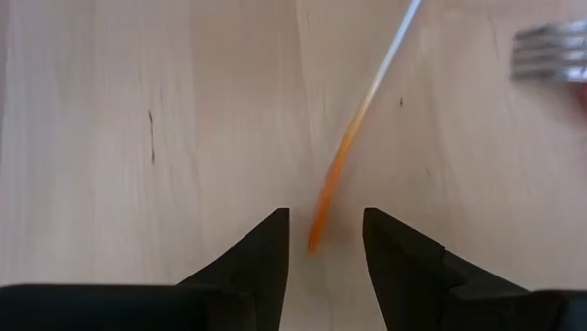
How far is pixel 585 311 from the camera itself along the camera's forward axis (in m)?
0.035

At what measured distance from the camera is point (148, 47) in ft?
0.474

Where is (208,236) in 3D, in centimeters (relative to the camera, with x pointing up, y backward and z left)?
(-2.8, -12.7, 3.4)

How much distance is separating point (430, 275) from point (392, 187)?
5.9cm

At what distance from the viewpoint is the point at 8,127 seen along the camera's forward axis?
0.149 metres

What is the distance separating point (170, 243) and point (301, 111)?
0.075 metres

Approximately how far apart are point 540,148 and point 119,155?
0.166 meters

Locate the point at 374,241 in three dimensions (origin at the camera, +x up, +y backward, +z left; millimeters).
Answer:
(-22, -92, -23)

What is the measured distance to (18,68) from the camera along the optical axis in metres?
0.154

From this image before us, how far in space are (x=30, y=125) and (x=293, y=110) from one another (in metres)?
0.123

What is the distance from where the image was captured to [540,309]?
0.125 feet

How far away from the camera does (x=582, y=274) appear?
106 mm

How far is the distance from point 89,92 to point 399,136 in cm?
13.7

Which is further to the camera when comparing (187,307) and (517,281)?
(517,281)

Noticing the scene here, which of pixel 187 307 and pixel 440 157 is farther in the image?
pixel 440 157

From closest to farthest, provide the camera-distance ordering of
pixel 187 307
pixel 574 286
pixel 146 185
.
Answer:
pixel 187 307 → pixel 574 286 → pixel 146 185

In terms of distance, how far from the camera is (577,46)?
113 millimetres

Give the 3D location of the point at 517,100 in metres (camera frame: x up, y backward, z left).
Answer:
(0.024, -0.117, -0.083)

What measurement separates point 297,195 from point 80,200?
0.310 ft

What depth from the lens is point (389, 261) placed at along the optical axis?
0.082 meters

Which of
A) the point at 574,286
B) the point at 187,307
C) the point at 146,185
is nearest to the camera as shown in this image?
the point at 187,307

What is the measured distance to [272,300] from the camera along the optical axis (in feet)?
0.241

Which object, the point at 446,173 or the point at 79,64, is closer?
the point at 446,173
